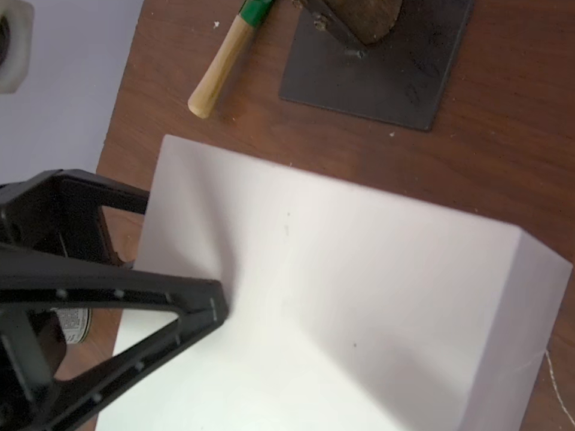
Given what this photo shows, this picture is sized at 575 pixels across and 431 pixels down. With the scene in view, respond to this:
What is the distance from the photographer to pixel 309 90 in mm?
323

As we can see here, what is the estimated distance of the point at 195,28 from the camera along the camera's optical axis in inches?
17.61

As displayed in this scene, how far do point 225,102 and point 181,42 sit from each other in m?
0.12

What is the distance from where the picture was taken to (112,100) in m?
0.59

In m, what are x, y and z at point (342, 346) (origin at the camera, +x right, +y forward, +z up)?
(0.016, 0.107, -0.034)

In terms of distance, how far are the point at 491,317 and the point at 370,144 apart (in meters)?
0.21

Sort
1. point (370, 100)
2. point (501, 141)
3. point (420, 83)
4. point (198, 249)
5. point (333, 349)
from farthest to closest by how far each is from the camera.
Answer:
point (370, 100) > point (420, 83) > point (501, 141) > point (198, 249) > point (333, 349)

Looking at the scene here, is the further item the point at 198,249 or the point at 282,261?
the point at 198,249

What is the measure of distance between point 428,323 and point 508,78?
7.56 inches

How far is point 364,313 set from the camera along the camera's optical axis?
10.5 centimetres

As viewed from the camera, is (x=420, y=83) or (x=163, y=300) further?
(x=420, y=83)

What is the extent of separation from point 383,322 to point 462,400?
0.081ft

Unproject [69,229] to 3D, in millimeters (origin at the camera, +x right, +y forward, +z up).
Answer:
(-106, 206, -7)

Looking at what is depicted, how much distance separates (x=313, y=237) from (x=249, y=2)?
30.3 centimetres

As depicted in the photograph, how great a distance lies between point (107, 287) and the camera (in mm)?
128

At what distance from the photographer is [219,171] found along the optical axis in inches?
6.29

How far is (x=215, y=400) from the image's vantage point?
13.6 centimetres

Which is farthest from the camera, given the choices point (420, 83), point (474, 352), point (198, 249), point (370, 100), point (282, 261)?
point (370, 100)

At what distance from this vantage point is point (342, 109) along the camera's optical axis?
29.9cm

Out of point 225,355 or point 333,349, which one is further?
point 225,355

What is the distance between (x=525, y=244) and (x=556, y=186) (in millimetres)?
145

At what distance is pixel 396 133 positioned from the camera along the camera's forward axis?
270 mm

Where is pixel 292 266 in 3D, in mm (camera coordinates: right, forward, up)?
(3, 125, -15)
